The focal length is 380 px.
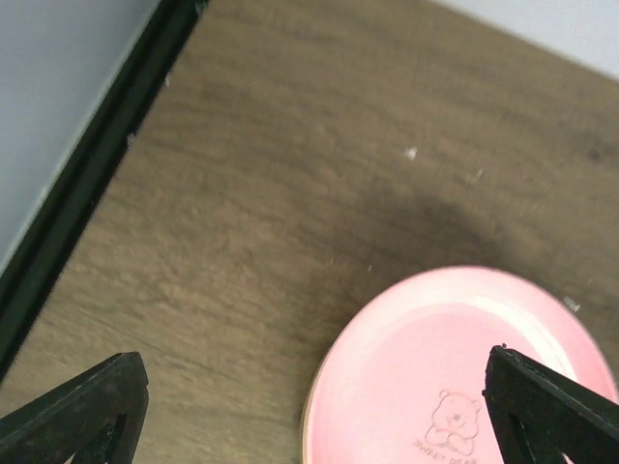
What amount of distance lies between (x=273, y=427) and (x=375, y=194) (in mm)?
192

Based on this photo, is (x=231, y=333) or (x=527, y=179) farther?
(x=527, y=179)

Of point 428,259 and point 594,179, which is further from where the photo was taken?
point 594,179

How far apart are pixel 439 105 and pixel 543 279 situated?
175 mm

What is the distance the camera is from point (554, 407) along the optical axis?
68 millimetres

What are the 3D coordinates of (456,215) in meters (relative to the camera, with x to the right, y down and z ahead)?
(0.121, -0.017, 0.318)

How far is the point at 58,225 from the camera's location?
29.6 centimetres

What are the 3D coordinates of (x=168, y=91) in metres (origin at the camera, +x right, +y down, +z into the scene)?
(-0.118, -0.118, 0.308)

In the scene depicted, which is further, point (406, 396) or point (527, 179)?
point (527, 179)

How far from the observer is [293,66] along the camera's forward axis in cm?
32.8

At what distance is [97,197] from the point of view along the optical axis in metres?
0.303

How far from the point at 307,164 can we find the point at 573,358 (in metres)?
0.232

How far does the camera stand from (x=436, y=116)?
1.101ft

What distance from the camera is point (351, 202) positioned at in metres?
0.308

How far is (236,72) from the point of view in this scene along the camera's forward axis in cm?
31.9

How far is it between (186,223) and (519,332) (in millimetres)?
249

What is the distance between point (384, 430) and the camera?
0.237 metres
